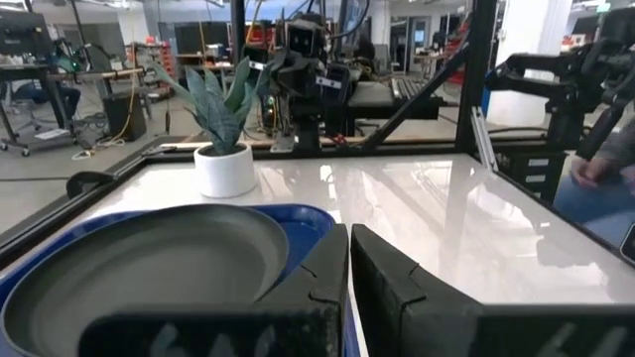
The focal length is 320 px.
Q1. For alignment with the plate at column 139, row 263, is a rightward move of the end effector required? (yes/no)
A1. no

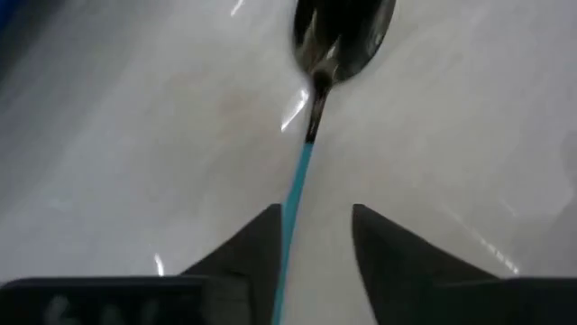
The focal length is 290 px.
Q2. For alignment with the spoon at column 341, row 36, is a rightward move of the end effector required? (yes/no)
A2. yes

